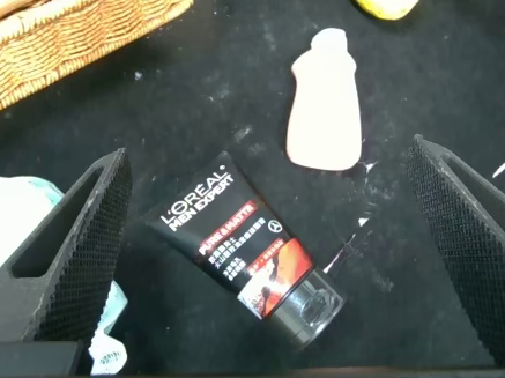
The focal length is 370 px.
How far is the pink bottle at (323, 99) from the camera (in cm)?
28.9
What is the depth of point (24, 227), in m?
0.16
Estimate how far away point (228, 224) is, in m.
0.24
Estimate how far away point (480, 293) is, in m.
0.09
